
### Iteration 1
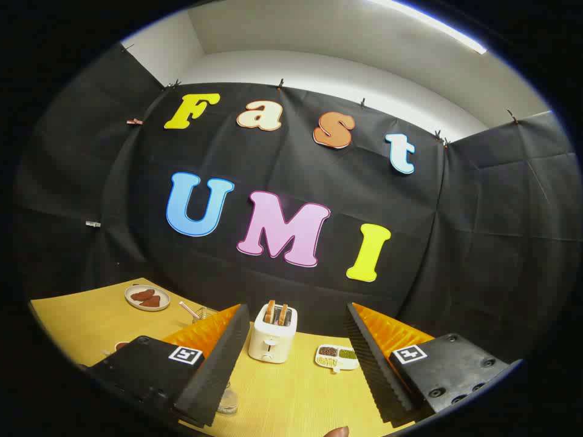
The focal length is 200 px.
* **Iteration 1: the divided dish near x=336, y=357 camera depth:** 0.511 m

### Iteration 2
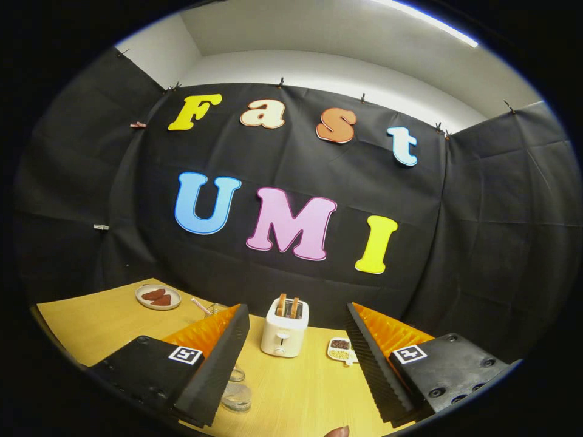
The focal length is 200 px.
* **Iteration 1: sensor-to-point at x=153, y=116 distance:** 0.917 m
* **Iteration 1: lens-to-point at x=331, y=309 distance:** 0.791 m
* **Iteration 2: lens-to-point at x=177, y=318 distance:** 0.564 m
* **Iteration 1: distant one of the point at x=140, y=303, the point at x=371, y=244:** the point at x=371, y=244
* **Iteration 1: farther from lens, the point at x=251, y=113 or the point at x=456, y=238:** the point at x=251, y=113
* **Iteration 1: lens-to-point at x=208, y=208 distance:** 0.836 m
